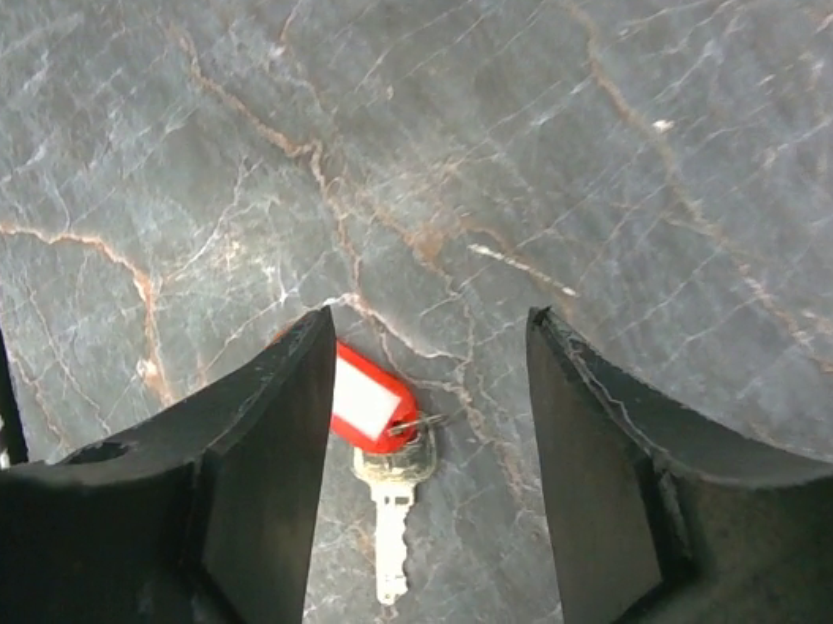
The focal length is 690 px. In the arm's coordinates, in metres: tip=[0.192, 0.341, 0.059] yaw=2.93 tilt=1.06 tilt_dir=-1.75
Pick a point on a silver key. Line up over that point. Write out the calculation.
Silver key: pixel (392, 473)
Where the gripper would land: (444, 333)
Error right in the picture ≈ -0.015 m
Error up in the picture ≈ -0.039 m
Picture right, in the arm's axes = (cos(yaw), sin(yaw)) = (cos(2.93), sin(2.93)) = (-0.978, 0.210)
Picture up, in the arm's axes = (-sin(yaw), cos(yaw)) = (-0.210, -0.978)
Move = error right × picture right + error up × picture up = -0.015 × (-0.978, 0.210) + (-0.039) × (-0.210, -0.978) = (0.023, 0.035) m
Goal = tip + move = (0.192, 0.341) + (0.023, 0.035) = (0.215, 0.376) m
Distance to move = √(0.023² + 0.035²) = 0.042 m
Lined up to begin with (within 0.02 m)? 0.042 ≥ 0.02, so no
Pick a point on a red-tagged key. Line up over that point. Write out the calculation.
Red-tagged key: pixel (373, 398)
Where the gripper would land: (444, 333)
Error right in the picture ≈ -0.021 m
Error up in the picture ≈ -0.019 m
Picture right, in the arm's axes = (cos(yaw), sin(yaw)) = (cos(2.93), sin(2.93)) = (-0.978, 0.210)
Picture up, in the arm's axes = (-sin(yaw), cos(yaw)) = (-0.210, -0.978)
Move = error right × picture right + error up × picture up = -0.021 × (-0.978, 0.210) + (-0.019) × (-0.210, -0.978) = (0.025, 0.014) m
Goal = tip + move = (0.192, 0.341) + (0.025, 0.014) = (0.217, 0.355) m
Distance to move = √(0.025² + 0.014²) = 0.029 m
Lined up to begin with (within 0.02 m)? 0.029 ≥ 0.02, so no
